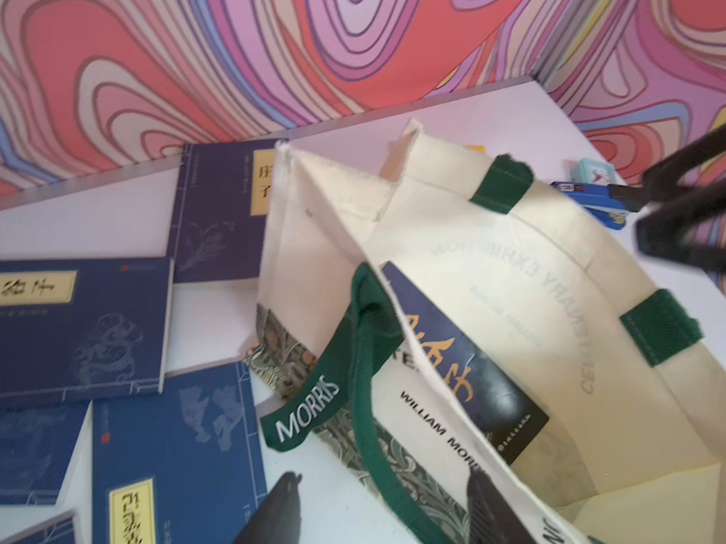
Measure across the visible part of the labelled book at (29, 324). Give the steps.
True size ≈ 13.1 cm
Edge pixels: (28, 261), (31, 407)
Apparent size = √((31 − 28)² + (407 − 261)²) = 146 px
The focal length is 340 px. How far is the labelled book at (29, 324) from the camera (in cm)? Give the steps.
Distance from the camera = focal length × true size / apparent size = 340 × 13.1 / 146 = 30.5 cm
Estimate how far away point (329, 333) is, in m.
0.240
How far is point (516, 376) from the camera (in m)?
0.338
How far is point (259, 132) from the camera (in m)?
0.491
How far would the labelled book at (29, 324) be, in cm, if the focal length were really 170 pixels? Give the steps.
Distance from the camera = focal length × true size / apparent size = 170 × 13.1 / 146 = 15.3 cm
